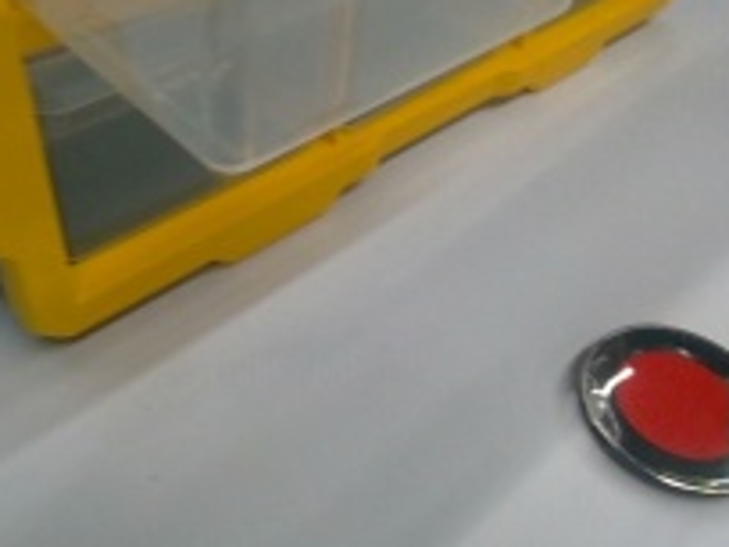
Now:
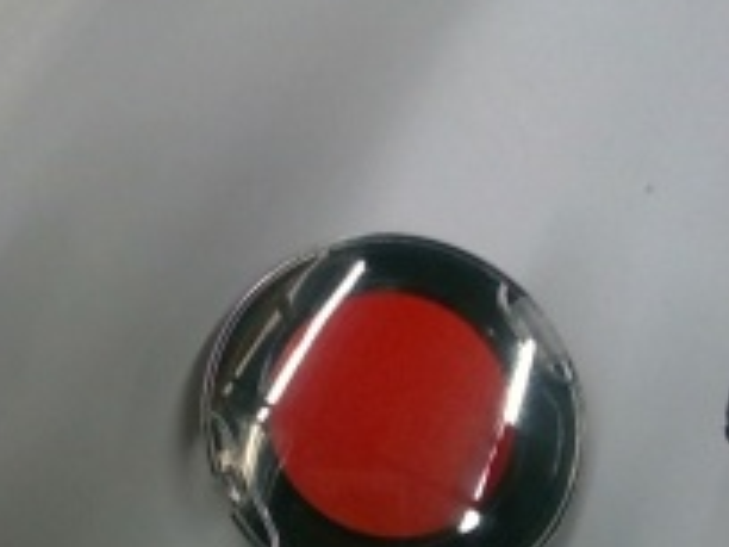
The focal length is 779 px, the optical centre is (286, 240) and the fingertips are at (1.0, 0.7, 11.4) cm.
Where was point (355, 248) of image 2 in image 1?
[664, 331]
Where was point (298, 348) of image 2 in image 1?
[633, 363]
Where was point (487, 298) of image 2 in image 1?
out of view
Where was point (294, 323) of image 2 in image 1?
[632, 352]
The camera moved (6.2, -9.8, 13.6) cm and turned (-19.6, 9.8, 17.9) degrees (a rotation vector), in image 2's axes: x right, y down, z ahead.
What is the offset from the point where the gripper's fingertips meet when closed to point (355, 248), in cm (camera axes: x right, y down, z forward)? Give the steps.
In image 1: (664, 331)
Lens distortion: small
With the camera's turn undone = (664, 331) rotated by (19.6, -9.8, -17.9) degrees = (492, -32)
Parallax in y = -32 - 248 = -280 px
Pixels from centre = -32 - 240 = -272 px
Depth = (focal length * move down - pixels from centre * move ahead) / parallax = (779 * (-9.8) - (-272) * 13.6) / (-280) = (-7634.2 - (-3699.2)) / (-280) = -3935 / (-280) = 14.1 cm
Right of the camera = (x - centre x) * depth / focal length = (355 - 286) * 14.1 / 779 = 1.2 cm
Down from the camera = (y - centre y) * depth / focal length = (248 - 240) * 14.1 / 779 = 0.1 cm
Offset = (right, down, depth) - fingertips = (1.2, 0.1, 14.1) - (1.0, 0.7, 11.4) = (0.2, -0.6, 2.7) cm
If I closed now, would that point be between the fingertips? no
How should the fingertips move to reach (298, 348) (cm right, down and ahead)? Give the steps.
In image 1: (633, 363)
Lens distortion: small
With the camera's turn undone = (633, 363) rotated by (19.6, -9.8, -17.9) degrees = (470, 9)
Parallax in y = 9 - 348 = -339 px
Pixels from centre = 9 - 240 = -231 px
Depth = (focal length * move down - pixels from centre * move ahead) / parallax = (779 * (-9.8) - (-231) * 13.6) / (-339) = (-7634.2 - (-3141.6)) / (-339) = -4492.6 / (-339) = 13.3 cm
Right of the camera = (x - centre x) * depth / focal length = (298 - 286) * 13.3 / 779 = 0.2 cm
Down from the camera = (y - centre y) * depth / focal length = (348 - 240) * 13.3 / 779 = 1.8 cm
Offset = (right, down, depth) - fingertips = (0.2, 1.8, 13.3) - (1.0, 0.7, 11.4) = (-0.8, 1.1, 1.9) cm
If I closed now, would that point be between the fingertips? maybe
